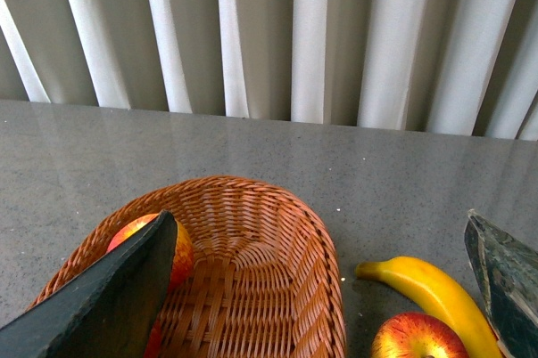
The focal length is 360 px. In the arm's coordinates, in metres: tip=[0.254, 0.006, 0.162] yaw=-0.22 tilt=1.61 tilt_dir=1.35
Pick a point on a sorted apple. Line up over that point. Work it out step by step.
Sorted apple: at (185, 254)
Going straight down, the gripper lands: below the picture
Gap right in the picture ≈ -0.093 m
Gap up in the picture ≈ 0.160 m
Picture right, in the arm's axes = (cos(yaw), sin(yaw)) = (cos(-0.22), sin(-0.22)) = (0.976, -0.218)
Picture up, in the arm's axes = (-sin(yaw), cos(yaw)) = (0.218, 0.976)
Move = gap right × picture right + gap up × picture up = -0.093 × (0.976, -0.218) + 0.160 × (0.218, 0.976) = (-0.056, 0.176) m
New position = tip + move = (0.254, 0.006) + (-0.056, 0.176) = (0.198, 0.182) m
Length of the move = √((-0.056)² + 0.176²) = 0.185 m
Lined up before the move (within 0.02 m)? 0.185 ≥ 0.02, so no
